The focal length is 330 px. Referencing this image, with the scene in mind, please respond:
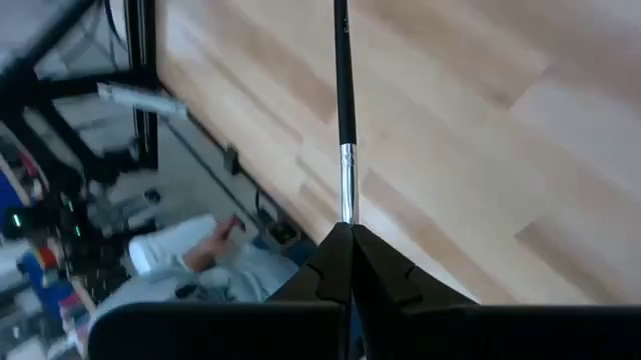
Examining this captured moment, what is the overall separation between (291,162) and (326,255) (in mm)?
399

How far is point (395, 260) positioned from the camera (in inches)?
2.98

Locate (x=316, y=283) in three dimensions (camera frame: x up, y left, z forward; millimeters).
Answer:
(-20, 1, 65)

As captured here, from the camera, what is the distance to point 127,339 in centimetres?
3.5

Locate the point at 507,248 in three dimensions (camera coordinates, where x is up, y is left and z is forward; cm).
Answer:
(-6.5, -17.9, 31.2)

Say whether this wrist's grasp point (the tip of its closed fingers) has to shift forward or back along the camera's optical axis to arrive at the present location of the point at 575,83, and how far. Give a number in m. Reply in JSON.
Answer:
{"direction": "forward", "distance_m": 0.123}

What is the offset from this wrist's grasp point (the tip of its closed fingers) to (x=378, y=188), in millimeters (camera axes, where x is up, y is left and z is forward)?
(10, -57, 279)

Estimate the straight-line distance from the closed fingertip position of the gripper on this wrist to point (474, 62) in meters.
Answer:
0.230

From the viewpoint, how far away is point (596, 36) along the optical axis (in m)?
0.216

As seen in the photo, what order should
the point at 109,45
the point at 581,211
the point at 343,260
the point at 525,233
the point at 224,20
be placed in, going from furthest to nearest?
1. the point at 109,45
2. the point at 224,20
3. the point at 525,233
4. the point at 581,211
5. the point at 343,260

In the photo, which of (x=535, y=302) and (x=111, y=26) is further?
(x=111, y=26)

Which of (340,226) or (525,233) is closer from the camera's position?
(340,226)

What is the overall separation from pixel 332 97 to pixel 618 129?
25.6cm

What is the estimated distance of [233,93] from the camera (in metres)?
0.499

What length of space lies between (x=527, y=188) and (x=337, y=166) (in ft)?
0.692

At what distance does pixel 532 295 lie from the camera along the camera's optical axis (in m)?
0.314

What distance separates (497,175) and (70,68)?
67.1cm

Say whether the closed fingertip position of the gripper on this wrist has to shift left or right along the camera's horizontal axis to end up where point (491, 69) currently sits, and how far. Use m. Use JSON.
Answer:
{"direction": "right", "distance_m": 0.128}

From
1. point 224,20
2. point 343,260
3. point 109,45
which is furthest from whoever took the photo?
point 109,45

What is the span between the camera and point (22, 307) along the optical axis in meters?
2.329

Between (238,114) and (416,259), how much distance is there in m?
0.337

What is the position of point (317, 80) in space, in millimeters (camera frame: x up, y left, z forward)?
(119, 4, 383)

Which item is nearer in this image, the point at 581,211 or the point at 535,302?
the point at 581,211

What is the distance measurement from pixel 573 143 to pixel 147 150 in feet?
2.655

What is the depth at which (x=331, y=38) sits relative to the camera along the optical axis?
0.350 m

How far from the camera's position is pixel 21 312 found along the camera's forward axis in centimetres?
231.8

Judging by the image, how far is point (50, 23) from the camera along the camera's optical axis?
1.592ft
